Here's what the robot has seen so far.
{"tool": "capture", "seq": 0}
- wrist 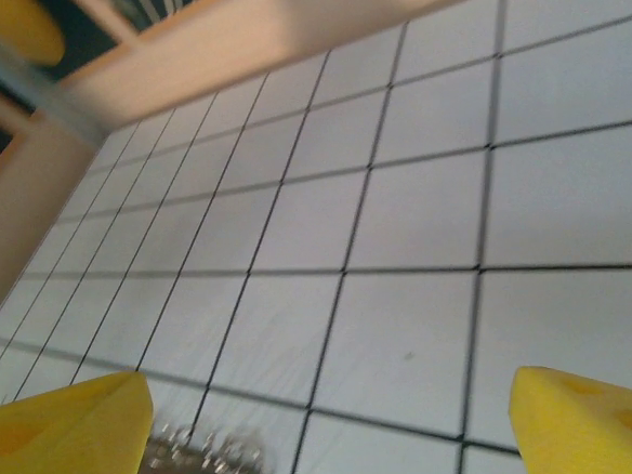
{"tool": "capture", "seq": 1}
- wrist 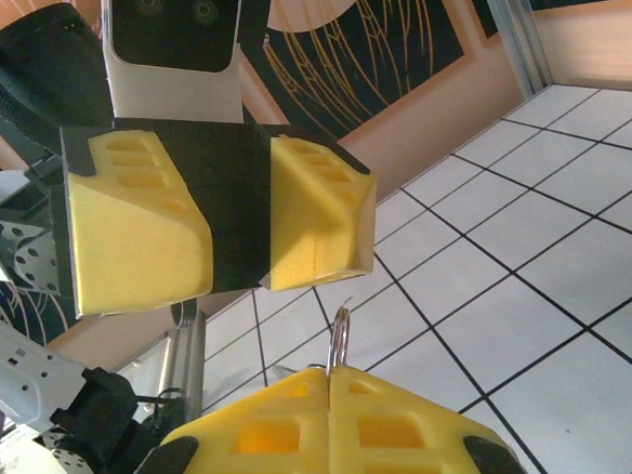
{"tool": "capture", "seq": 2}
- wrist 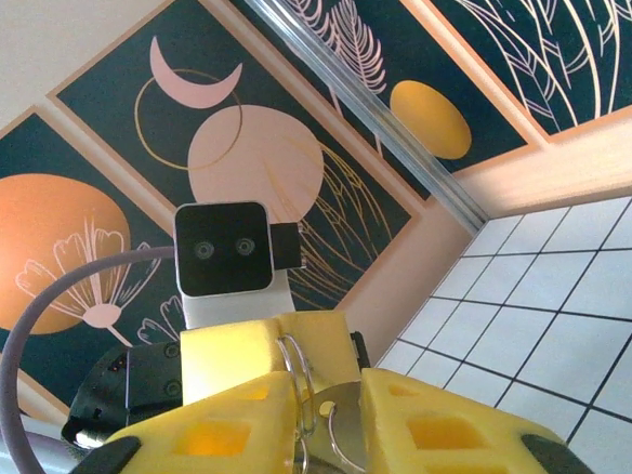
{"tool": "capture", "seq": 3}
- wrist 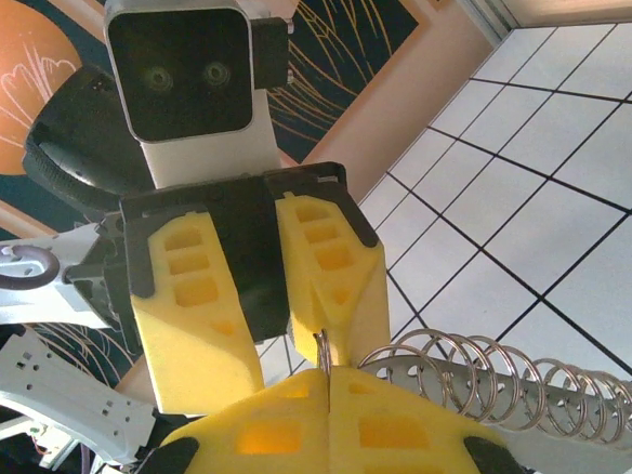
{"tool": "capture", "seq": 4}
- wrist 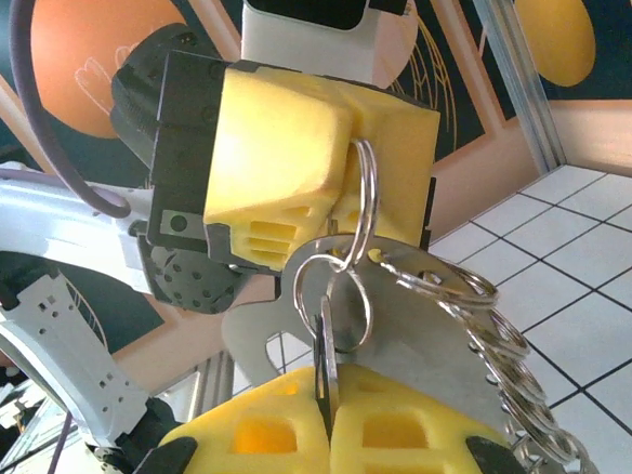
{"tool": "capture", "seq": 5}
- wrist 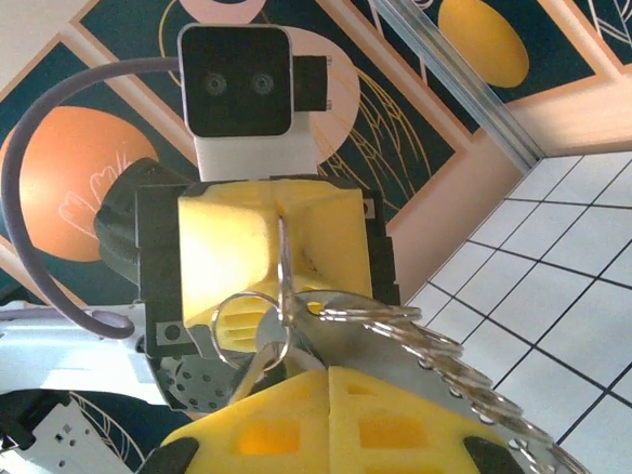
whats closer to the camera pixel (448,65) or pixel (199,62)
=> pixel (199,62)
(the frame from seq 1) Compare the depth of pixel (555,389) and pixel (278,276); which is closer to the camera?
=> pixel (278,276)
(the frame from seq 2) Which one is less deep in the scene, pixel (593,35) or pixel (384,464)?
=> pixel (384,464)
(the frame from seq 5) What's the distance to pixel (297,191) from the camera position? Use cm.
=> about 12.2 cm
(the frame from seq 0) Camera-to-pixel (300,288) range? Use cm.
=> about 33.8 cm
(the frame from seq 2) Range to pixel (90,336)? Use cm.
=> about 70.7 cm
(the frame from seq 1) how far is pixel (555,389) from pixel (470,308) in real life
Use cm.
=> about 11.9 cm
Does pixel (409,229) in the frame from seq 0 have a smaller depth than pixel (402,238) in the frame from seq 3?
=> yep
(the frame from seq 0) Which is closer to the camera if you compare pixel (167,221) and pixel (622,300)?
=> pixel (622,300)
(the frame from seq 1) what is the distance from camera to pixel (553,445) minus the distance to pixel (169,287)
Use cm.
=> about 20.3 cm
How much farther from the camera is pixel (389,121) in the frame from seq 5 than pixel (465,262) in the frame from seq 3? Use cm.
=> 30.8 cm
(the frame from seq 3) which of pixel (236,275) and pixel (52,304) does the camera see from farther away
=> pixel (52,304)
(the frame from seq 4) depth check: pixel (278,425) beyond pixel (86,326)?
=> nope
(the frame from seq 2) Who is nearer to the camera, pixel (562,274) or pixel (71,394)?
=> pixel (562,274)
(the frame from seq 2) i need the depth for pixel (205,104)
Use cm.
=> about 78.3 cm
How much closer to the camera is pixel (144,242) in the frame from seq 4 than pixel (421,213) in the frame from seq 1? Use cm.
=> 35.2 cm
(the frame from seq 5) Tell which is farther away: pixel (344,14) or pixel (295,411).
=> pixel (344,14)
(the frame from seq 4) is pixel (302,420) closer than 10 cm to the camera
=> yep
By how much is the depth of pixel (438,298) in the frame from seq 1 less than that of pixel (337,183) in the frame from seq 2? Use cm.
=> 37.0 cm
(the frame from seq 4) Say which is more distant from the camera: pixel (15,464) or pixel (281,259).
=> pixel (15,464)
